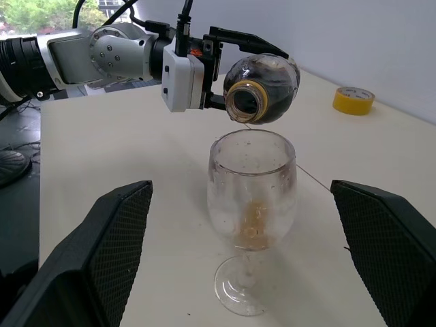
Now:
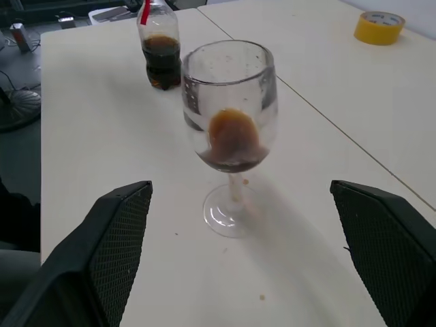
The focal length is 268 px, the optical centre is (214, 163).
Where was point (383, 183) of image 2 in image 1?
hidden
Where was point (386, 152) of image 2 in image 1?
hidden
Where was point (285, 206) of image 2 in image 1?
[296, 277]
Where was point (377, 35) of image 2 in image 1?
[353, 106]
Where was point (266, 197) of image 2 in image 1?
[276, 268]
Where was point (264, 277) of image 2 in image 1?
out of view
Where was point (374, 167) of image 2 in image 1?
hidden
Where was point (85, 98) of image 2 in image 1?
[84, 165]
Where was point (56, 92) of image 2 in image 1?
[55, 159]
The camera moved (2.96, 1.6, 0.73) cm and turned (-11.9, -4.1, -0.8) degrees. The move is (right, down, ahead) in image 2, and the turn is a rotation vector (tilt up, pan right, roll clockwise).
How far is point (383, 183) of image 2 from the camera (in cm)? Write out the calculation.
In image 1: hidden, so can't triangulate
Depth: about 29.7 cm
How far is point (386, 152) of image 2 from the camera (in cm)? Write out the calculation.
In image 1: hidden, so can't triangulate
Depth: about 33.2 cm
